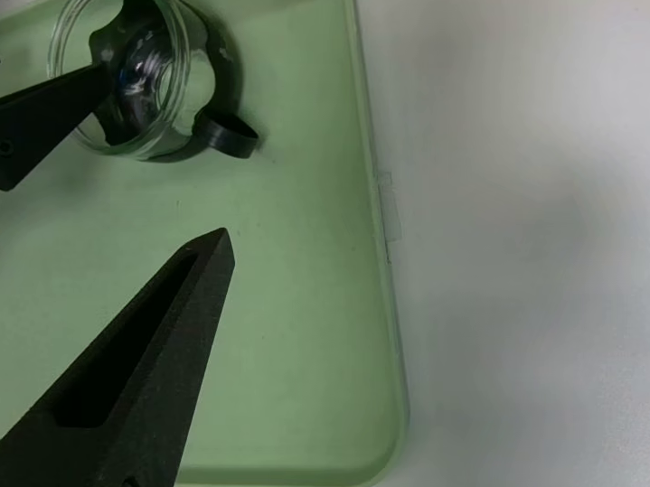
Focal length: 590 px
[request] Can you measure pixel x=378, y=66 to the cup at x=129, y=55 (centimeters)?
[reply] Measured in 3D, the distance from pixel x=378, y=66 to the cup at x=129, y=55 is 12.5 cm.
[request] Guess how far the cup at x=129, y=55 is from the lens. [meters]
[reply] The cup at x=129, y=55 has a depth from the camera of 0.307 m.
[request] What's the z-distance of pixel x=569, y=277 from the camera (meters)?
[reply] Pixel x=569, y=277 lies at roughly 0.227 m from the camera.
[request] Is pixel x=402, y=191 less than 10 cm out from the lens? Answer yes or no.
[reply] no
